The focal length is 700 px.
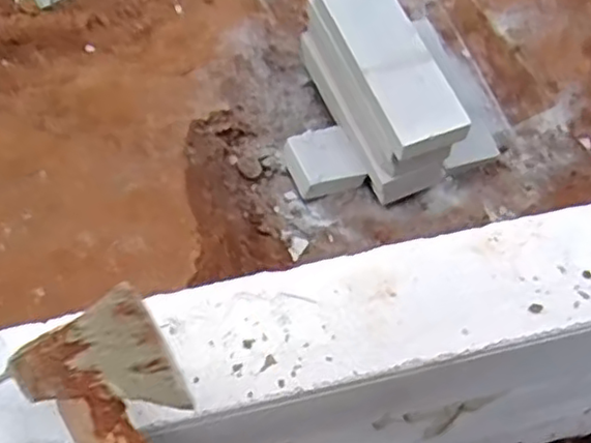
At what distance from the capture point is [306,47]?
2.229 m

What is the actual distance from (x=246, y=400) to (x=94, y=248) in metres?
1.229

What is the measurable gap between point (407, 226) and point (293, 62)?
661 millimetres

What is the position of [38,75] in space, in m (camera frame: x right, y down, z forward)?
(-0.690, -0.396, 1.914)

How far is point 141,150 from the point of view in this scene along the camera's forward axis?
1.732 meters

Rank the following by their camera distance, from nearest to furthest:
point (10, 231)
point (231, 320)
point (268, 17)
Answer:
point (231, 320), point (10, 231), point (268, 17)

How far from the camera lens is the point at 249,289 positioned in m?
0.417

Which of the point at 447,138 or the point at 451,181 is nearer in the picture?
the point at 447,138

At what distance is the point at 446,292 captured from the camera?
406 millimetres

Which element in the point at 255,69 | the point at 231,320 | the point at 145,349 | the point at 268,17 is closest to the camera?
the point at 145,349

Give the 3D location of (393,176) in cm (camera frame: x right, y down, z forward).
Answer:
(27.2, -12.5, 191.5)

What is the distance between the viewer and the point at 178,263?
59.35 inches

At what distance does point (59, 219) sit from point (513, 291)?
1337 millimetres

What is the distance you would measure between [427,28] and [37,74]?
50.31 inches

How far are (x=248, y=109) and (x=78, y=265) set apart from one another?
0.717 meters

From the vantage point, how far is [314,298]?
0.413 metres

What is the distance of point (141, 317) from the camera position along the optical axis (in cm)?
29.4

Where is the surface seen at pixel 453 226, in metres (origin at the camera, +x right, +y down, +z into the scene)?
(0.481, 0.014, 2.097)

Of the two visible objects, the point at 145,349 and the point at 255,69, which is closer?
the point at 145,349

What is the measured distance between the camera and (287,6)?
2437 millimetres

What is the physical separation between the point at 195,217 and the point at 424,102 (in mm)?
663

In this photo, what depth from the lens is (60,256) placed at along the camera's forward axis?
1565 mm

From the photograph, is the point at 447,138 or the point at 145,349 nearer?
the point at 145,349
